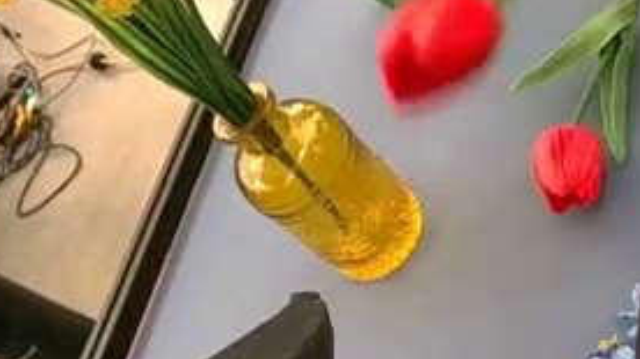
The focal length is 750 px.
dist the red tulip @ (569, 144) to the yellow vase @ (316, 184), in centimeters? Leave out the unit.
12.5
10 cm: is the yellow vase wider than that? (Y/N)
N.
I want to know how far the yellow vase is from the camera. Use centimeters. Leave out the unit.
36.7
